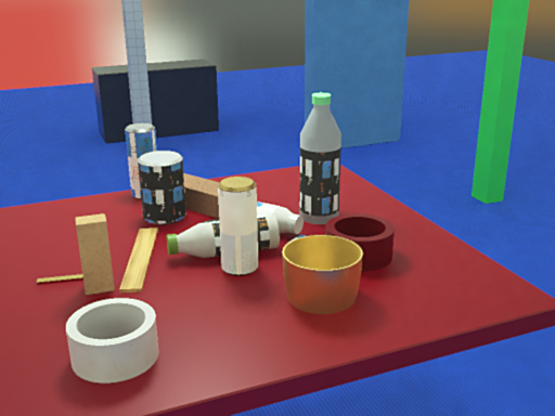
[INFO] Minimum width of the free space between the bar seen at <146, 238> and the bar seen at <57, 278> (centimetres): 3.3 cm
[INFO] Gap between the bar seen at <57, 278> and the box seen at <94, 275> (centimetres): 1.5 cm
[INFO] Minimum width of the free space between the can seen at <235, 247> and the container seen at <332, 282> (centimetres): 6.1 cm
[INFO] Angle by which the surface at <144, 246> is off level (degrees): 0°
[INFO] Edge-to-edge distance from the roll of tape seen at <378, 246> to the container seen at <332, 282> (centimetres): 3.4 cm
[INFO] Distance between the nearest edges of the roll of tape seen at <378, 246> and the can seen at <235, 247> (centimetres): 10.4 cm
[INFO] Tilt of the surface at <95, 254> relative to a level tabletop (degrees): 90°
